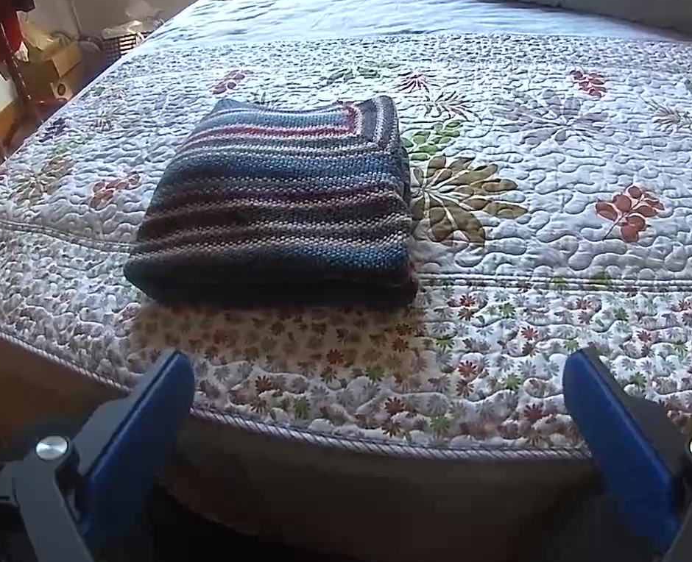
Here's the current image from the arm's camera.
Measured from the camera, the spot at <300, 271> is 348 millimetres away.
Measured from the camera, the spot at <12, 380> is 392 millimetres away.
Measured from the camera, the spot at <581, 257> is 362 millimetres away.
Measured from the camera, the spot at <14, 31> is 1521 millimetres away.
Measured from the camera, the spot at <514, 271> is 370 millimetres away.
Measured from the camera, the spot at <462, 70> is 649 millimetres away.
